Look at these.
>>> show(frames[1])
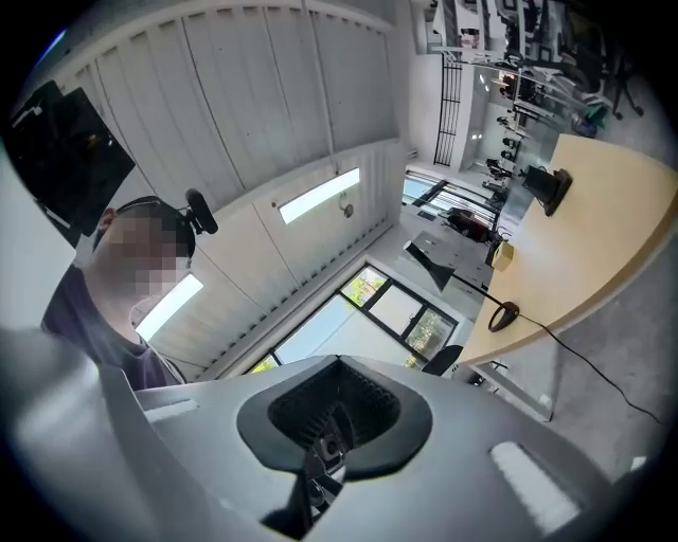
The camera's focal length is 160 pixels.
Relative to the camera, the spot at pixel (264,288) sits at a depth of 2.21 m.
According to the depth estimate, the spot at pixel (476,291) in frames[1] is 1.96 m from the camera.
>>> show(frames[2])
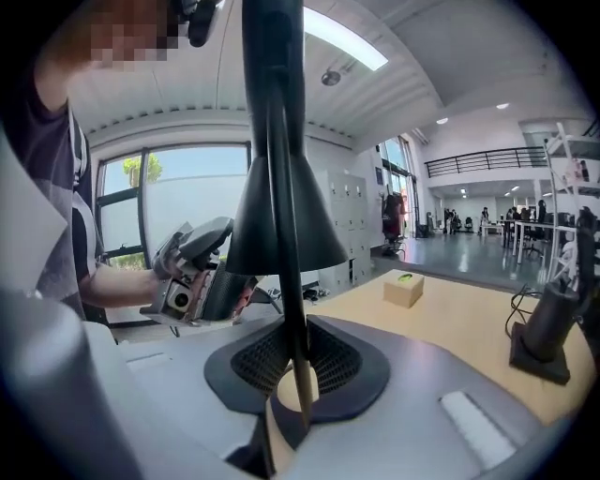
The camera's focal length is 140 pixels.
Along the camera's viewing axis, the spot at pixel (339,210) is 2.00 m out.
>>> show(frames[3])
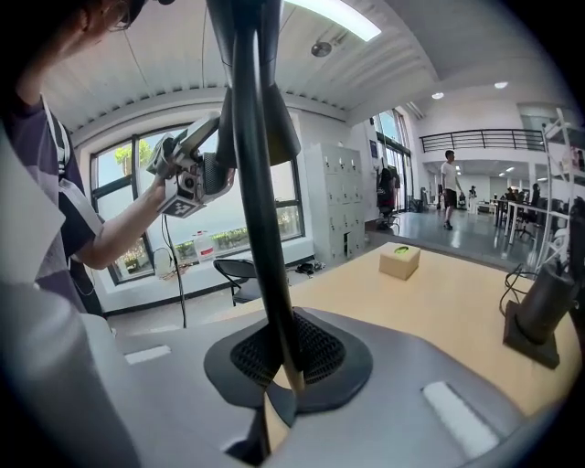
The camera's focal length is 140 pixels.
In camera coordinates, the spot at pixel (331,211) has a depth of 1.94 m.
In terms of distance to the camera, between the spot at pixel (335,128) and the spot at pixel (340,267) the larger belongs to the spot at pixel (335,128).
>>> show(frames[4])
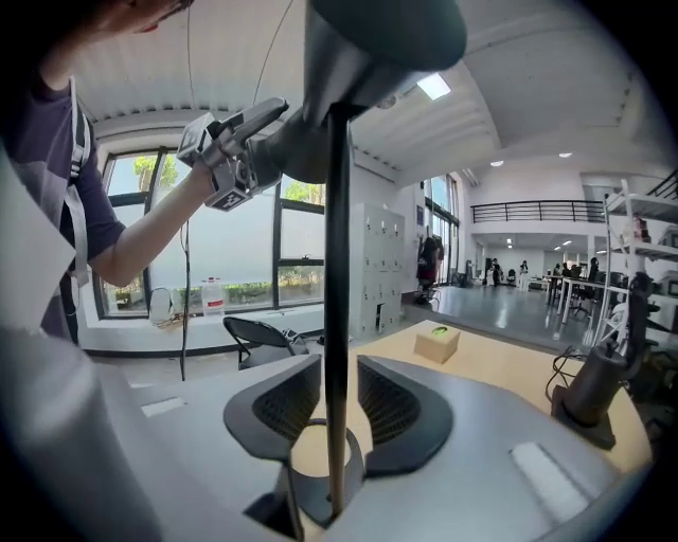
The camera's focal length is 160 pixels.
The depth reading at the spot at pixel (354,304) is 2.17 m.
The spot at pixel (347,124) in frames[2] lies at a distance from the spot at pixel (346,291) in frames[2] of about 2.91 m.
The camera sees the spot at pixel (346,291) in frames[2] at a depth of 2.20 m.
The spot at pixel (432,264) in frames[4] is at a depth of 2.66 m.
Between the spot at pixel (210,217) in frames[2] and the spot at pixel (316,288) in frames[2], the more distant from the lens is the spot at pixel (316,288) in frames[2].
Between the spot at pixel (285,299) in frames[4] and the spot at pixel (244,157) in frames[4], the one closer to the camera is the spot at pixel (244,157) in frames[4].
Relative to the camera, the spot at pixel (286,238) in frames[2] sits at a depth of 0.08 m.
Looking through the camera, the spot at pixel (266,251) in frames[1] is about 1.94 m away.
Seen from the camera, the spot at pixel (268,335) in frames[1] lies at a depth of 2.48 m.
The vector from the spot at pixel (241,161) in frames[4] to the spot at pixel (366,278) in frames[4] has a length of 1.93 m.
